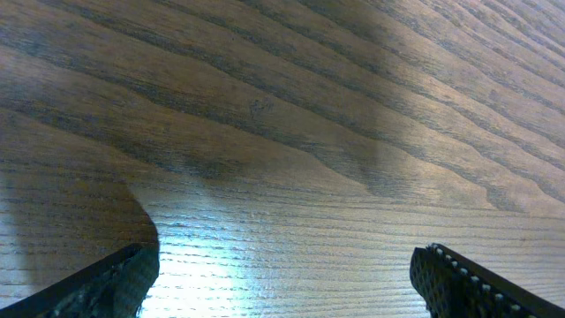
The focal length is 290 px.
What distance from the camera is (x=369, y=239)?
5.18 inches

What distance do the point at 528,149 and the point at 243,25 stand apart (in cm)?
16.9

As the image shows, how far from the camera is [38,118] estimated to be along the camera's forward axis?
0.08 metres

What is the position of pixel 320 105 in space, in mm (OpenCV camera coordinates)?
(13, -20, 109)

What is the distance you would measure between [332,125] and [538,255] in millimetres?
183

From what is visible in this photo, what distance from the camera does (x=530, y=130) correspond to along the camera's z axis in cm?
15.7

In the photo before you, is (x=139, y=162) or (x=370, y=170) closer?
(x=139, y=162)

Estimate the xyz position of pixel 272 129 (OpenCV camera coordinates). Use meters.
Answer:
(-0.004, -0.011, 0.104)

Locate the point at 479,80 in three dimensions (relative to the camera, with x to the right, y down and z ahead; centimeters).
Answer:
(9.3, -3.8, 13.5)

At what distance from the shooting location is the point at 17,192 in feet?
0.27

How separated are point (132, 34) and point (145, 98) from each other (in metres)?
0.02

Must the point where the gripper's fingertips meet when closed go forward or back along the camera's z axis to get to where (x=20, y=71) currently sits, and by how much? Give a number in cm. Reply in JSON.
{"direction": "back", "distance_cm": 1.9}

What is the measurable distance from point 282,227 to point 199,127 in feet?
0.17

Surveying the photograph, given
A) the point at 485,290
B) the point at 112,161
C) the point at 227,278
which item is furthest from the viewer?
the point at 227,278

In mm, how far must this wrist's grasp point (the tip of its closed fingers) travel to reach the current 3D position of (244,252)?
21

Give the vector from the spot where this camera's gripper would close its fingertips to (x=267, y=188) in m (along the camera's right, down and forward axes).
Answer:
(-0.006, -0.023, 0.013)

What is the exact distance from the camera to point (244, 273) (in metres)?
0.11

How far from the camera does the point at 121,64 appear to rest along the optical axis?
8.3cm

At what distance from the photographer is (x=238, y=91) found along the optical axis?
3.82 inches

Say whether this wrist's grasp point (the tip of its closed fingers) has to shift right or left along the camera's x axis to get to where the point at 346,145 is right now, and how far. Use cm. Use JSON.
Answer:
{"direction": "right", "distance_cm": 2.6}

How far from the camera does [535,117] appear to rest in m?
0.16

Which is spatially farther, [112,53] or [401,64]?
[401,64]

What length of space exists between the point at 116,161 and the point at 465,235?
171mm

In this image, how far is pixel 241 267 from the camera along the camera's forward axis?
0.11 metres

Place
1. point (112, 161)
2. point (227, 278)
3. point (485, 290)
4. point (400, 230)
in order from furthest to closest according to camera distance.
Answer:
point (400, 230)
point (227, 278)
point (112, 161)
point (485, 290)

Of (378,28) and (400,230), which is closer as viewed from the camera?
(378,28)

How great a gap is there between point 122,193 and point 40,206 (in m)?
0.02
